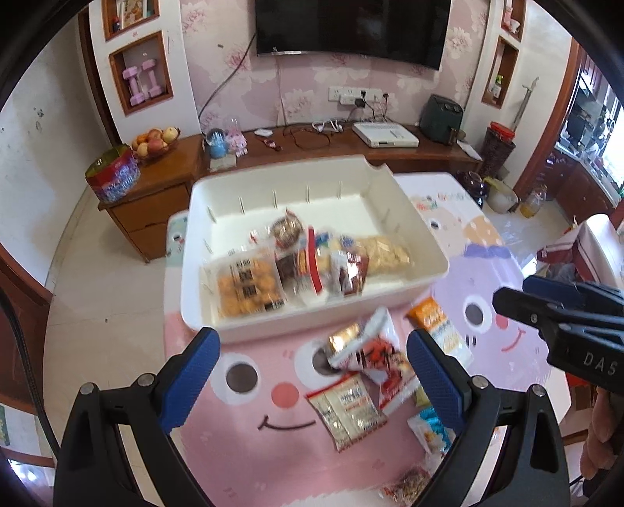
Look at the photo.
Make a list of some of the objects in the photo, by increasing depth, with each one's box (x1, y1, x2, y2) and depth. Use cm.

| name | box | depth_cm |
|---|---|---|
| red white snack bag | [328, 307, 421, 415] | 23.4 |
| red white snack bag | [306, 373, 387, 452] | 24.3 |
| orange white snack packet | [407, 297, 473, 369] | 29.8 |
| red white snack bag | [276, 227, 325, 305] | 30.2 |
| red white snack bag | [330, 250, 369, 296] | 31.1 |
| red white snack bag | [250, 209, 305, 253] | 35.4 |
| white plastic bin | [181, 156, 448, 343] | 43.7 |
| fruit bowl | [132, 127, 181, 163] | 78.5 |
| dark green air fryer | [420, 94, 463, 145] | 110.3 |
| white power strip | [328, 86, 383, 104] | 111.3 |

